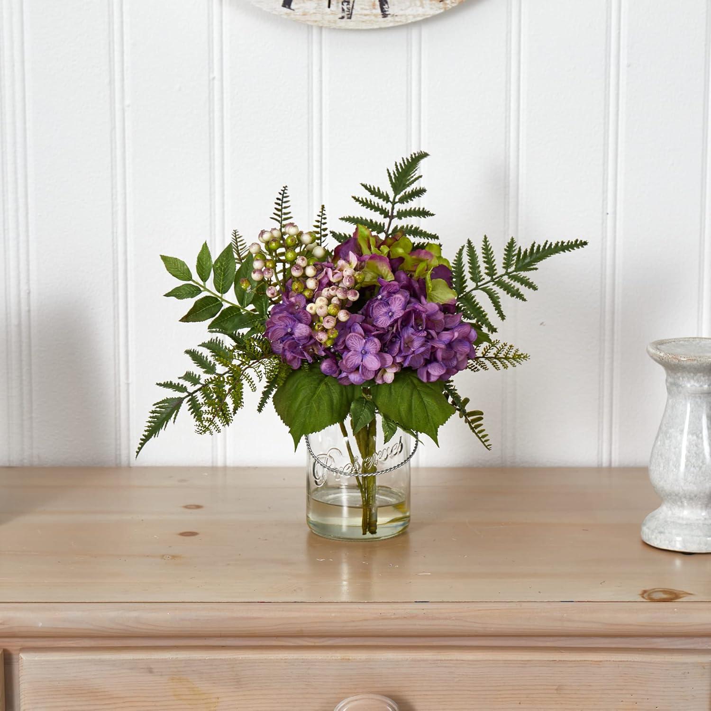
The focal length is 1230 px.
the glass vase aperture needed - 9.1 cm
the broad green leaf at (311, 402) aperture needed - 6.9 cm
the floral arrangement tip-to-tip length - 37.2 cm
